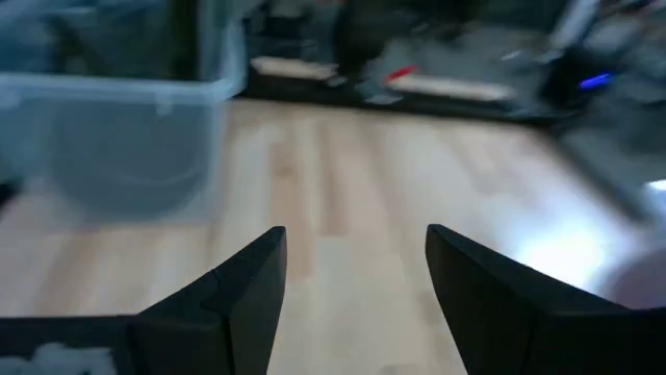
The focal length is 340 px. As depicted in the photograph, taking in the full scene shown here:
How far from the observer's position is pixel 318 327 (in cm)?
26.7

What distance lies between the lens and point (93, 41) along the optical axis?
1.141 ft

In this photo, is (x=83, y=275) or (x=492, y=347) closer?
(x=492, y=347)

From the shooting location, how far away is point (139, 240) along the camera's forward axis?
30.2 centimetres

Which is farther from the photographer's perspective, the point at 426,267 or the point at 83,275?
the point at 426,267

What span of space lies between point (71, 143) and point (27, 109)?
3.5cm

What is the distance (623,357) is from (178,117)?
0.265m

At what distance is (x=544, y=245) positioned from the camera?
387 millimetres

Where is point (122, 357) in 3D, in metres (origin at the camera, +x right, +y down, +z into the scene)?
(-0.022, 0.018, 0.035)

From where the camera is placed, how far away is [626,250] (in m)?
0.404

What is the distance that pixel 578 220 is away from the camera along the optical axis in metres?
0.436

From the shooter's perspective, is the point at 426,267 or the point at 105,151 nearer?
the point at 105,151

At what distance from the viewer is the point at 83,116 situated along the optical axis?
0.768ft

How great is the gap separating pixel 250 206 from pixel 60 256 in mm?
164

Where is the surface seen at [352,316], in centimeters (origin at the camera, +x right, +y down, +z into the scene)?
(1.8, 10.7, 27.9)

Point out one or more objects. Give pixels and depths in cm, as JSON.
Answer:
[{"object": "bin", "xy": [114, 124], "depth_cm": 24.4}]

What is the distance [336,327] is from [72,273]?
0.215m

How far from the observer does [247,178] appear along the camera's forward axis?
39.3cm
